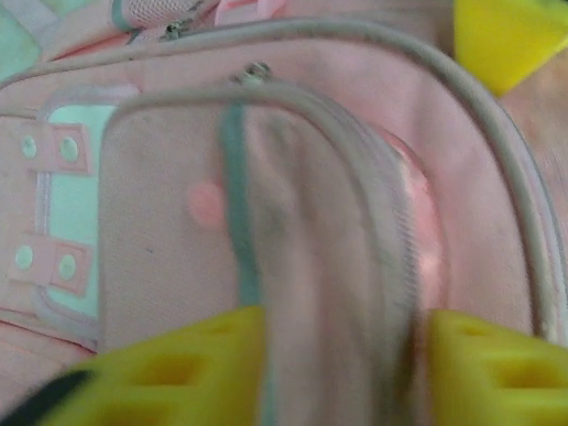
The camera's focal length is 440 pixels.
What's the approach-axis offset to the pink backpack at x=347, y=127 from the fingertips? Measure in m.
For the fingertips to be even with the pink backpack at x=347, y=127, the arm must advance 0.035 metres.
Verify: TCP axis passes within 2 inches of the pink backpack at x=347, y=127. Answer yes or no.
yes
